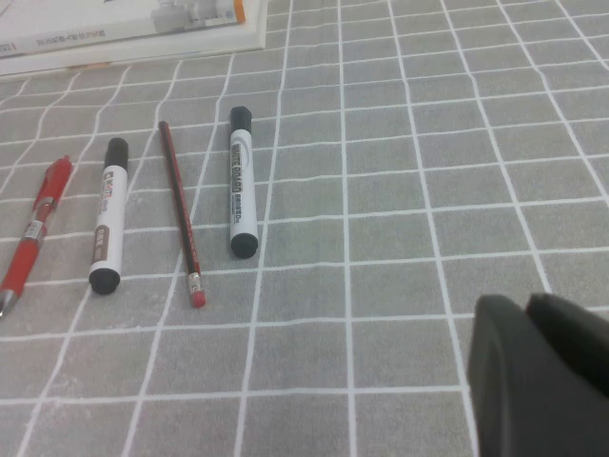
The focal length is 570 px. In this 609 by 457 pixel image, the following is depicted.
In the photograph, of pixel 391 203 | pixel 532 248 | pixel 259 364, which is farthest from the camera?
pixel 391 203

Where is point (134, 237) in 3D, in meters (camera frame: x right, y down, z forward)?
(-0.098, 0.002, 0.347)

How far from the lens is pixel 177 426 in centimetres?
24.9

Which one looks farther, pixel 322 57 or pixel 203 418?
pixel 322 57

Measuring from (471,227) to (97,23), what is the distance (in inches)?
15.04

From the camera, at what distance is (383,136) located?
1.292 ft

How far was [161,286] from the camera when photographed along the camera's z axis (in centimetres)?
31.3

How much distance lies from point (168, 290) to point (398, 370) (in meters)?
0.130

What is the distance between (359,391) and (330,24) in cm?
39.6

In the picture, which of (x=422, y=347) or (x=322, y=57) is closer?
(x=422, y=347)

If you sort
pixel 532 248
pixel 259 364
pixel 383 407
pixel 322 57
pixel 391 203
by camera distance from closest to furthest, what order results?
1. pixel 383 407
2. pixel 259 364
3. pixel 532 248
4. pixel 391 203
5. pixel 322 57

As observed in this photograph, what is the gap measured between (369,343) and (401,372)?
0.021 metres

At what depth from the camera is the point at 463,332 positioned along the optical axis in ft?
0.873

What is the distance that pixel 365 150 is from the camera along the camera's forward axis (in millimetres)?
384

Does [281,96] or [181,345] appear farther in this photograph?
[281,96]

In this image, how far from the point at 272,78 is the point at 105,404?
0.999 ft

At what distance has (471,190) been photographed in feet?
1.116

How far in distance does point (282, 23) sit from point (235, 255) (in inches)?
12.63

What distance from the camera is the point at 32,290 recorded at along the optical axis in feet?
1.064

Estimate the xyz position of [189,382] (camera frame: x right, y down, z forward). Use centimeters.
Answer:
(-4.9, 6.8, 26.5)

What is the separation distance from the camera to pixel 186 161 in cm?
40.1

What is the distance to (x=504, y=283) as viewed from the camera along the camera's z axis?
0.286 meters

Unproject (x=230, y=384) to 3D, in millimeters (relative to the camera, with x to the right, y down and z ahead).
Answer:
(-30, 68, 261)
